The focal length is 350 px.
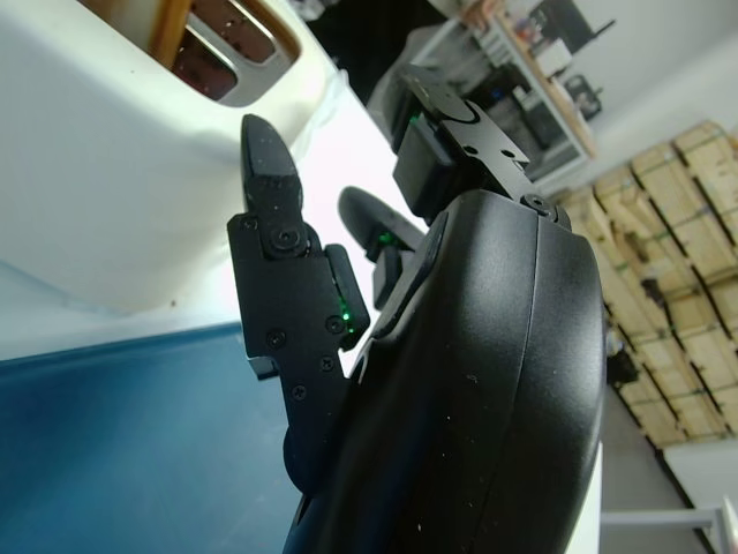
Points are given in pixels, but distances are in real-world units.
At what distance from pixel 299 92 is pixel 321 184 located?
0.25m

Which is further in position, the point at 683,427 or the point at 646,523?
the point at 683,427

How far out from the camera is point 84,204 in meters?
0.14

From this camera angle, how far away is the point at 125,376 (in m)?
0.20

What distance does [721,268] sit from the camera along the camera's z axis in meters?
2.19

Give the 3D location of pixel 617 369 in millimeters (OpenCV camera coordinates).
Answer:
(1974, 745, 2643)

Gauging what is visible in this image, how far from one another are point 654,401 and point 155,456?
350.3 centimetres

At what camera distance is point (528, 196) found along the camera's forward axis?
3.39 inches

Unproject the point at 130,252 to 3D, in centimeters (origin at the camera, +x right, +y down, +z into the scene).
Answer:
(-10.6, -0.9, 16.1)

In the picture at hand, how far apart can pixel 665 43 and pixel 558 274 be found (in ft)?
11.52

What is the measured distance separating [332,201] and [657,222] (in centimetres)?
283.2

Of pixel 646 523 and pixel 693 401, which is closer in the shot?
pixel 646 523

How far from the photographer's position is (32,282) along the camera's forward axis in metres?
0.19

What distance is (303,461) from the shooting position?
64mm

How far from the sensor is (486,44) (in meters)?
2.71

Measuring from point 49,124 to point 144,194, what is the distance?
34mm

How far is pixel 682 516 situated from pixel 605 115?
270.5 cm

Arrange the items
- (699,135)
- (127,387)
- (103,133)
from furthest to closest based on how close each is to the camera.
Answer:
(699,135), (127,387), (103,133)

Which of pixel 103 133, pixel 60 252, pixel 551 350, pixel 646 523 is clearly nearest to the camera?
pixel 551 350

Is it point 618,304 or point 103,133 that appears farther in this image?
point 618,304

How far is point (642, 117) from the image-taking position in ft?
8.14

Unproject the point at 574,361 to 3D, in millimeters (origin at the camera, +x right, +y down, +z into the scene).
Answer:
(37, 15, 60)

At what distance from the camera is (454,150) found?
0.10 meters
